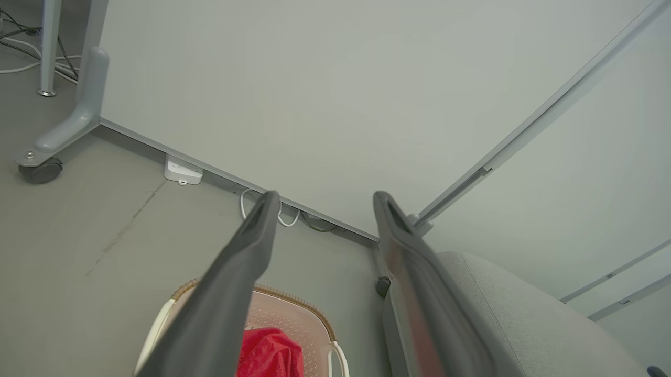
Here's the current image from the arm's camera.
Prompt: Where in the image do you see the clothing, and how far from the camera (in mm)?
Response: (270, 353), 408mm

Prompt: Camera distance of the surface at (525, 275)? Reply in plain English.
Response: About 1155mm.

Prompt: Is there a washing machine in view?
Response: No

